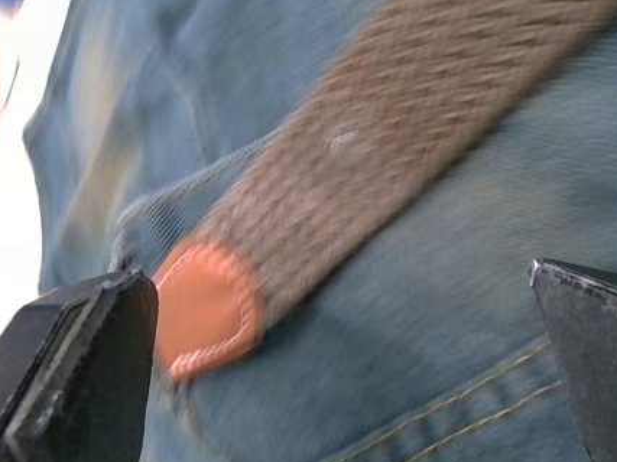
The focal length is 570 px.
The distance between the lens and the spot at (x=447, y=332) is 0.12 m.
The extra depth of the spot at (x=270, y=318) over the spot at (x=535, y=104) is 0.03 m.
From where the picture was taken, the spot at (x=262, y=371) is about 0.15 m away.
The scene depth at the spot at (x=403, y=360) is 0.13 m.
